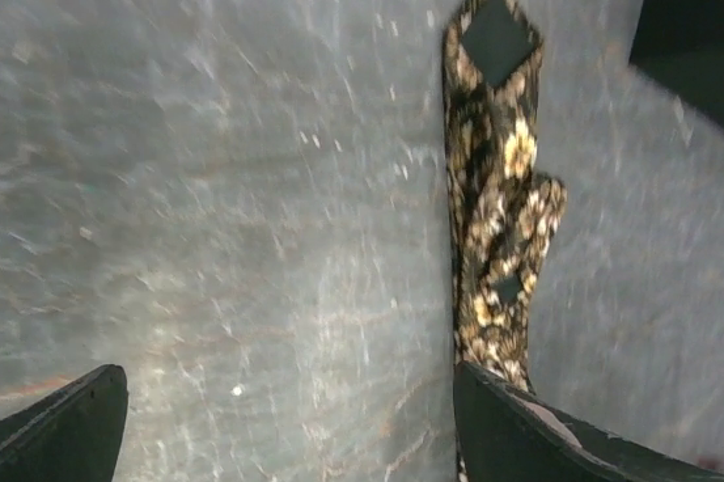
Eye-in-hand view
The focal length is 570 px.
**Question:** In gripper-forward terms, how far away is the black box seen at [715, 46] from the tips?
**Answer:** Roughly 27.2 centimetres ahead of the tips.

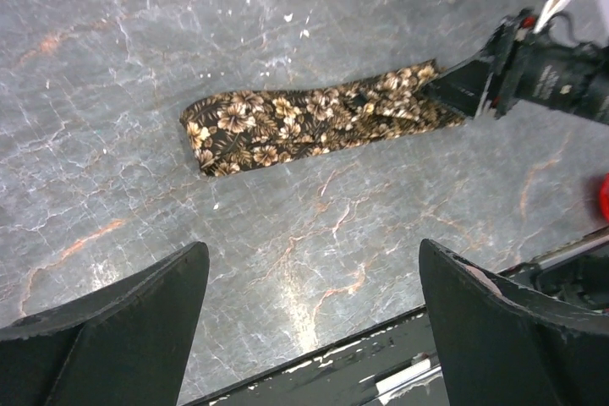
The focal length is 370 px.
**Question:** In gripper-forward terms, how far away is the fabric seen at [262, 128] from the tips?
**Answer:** Roughly 19.4 centimetres ahead of the tips.

